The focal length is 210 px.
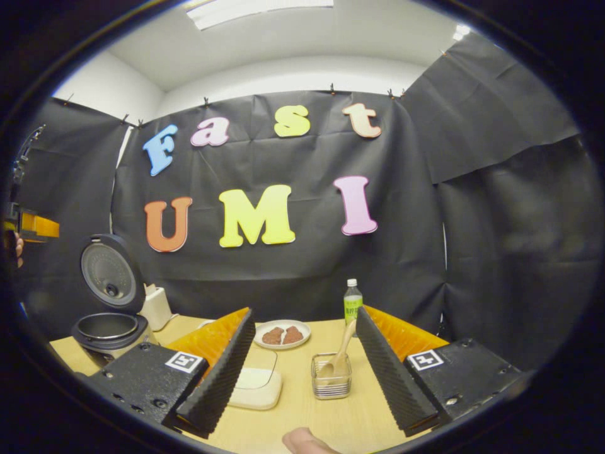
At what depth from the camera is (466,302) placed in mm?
671

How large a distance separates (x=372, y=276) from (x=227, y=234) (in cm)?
72.3

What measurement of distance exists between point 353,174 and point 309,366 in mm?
907

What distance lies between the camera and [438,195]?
2.886 feet

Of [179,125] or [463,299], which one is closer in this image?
[463,299]

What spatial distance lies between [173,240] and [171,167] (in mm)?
483

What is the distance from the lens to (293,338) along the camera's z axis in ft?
1.896

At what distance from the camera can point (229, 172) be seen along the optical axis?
96.0 centimetres

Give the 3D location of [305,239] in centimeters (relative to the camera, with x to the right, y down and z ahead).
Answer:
(1.3, 6.7, 91.8)

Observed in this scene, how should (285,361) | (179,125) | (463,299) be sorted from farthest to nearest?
1. (179,125)
2. (463,299)
3. (285,361)

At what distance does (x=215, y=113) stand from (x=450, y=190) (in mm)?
1416

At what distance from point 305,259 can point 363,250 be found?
0.275m

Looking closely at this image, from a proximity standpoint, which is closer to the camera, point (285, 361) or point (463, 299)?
point (285, 361)

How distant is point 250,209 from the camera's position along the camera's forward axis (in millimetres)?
940

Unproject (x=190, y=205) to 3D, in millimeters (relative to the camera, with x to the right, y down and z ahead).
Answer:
(-579, -126, 928)

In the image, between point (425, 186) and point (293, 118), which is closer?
point (425, 186)

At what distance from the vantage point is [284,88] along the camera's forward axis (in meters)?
1.063

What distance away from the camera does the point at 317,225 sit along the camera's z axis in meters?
0.922

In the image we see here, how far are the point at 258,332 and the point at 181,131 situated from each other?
1.309 metres

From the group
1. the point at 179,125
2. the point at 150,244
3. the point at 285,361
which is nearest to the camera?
the point at 285,361

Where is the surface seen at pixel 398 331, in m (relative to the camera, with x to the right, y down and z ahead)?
(0.060, 0.073, 0.100)

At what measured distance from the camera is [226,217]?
3.051 feet

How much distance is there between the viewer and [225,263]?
35.37 inches
